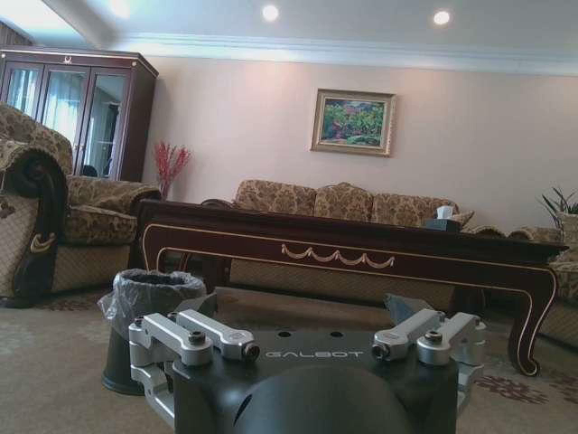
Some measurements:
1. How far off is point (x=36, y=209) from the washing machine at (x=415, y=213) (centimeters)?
Not visible
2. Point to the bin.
(x=123, y=310)
